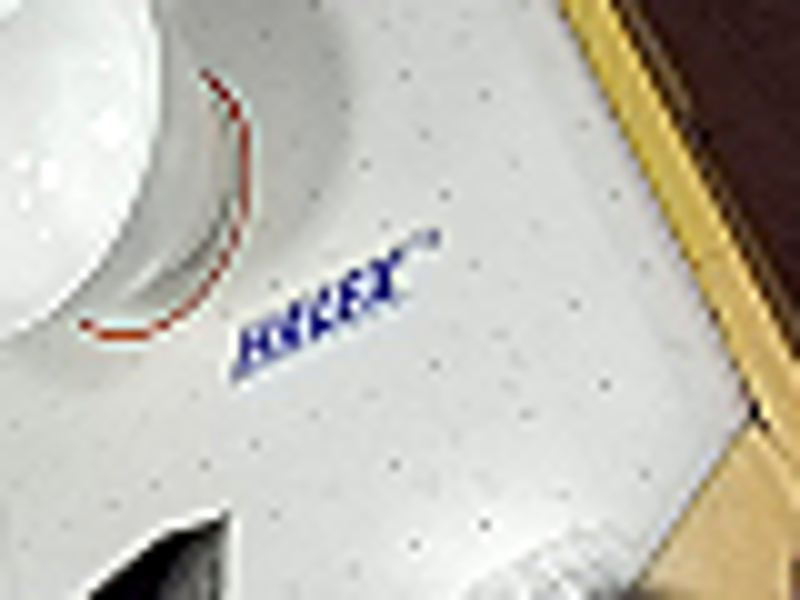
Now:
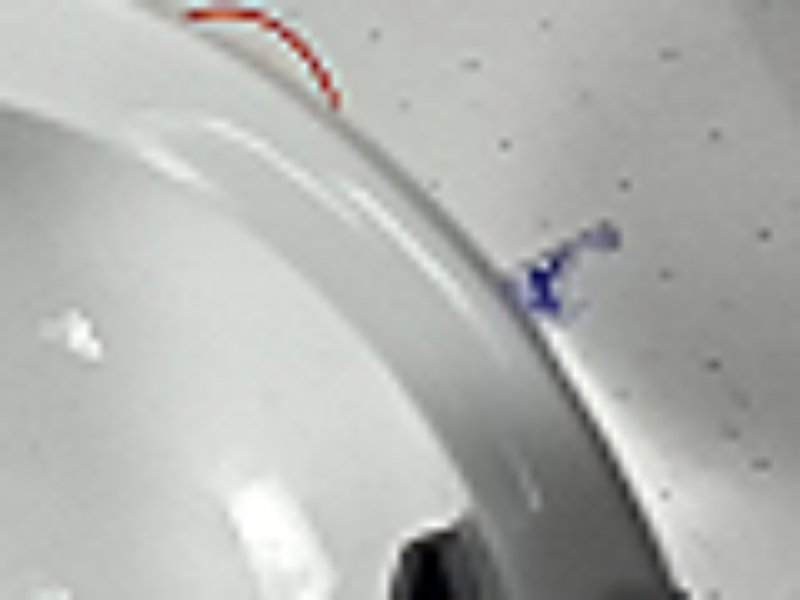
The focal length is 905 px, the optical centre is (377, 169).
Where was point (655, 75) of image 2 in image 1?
[476, 114]
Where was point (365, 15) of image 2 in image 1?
[276, 69]
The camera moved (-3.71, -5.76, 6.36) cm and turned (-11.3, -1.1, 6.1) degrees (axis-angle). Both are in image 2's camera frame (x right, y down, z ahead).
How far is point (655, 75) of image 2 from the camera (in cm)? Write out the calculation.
Same point in image 1: (476, 114)
Lens distortion: small
Corrected for the turn = (476, 114) rotated by (11.3, 1.1, -6.1) degrees = (481, -81)
Disparity in x = 481 - 655 = -174 px
Pixels from centre = 481 - 377 = 104 px
Depth = (focal length × move right - pixels from centre × move ahead) / disparity = (905 × (-3.71) - 104 × 6.36) / (-174) = (-3357.55 - 661.44) / (-174) = -4018.99 / (-174) = 23.1 cm
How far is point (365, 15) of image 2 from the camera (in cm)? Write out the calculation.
Same point in image 1: (276, 69)
Lens distortion: small
Corrected for the turn = (276, 69) rotated by (11.3, 1.1, -6.1) degrees = (270, -106)
Disparity in y = -106 - 15 = -121 px
Pixels from centre = -106 - 169 = -275 px
Depth = (focal length × move down - pixels from centre × move ahead) / disparity = (905 × (-5.76) - (-275) × 6.36) / (-121) = (-5212.8 - (-1749)) / (-121) = -3463.8 / (-121) = 28.6 cm
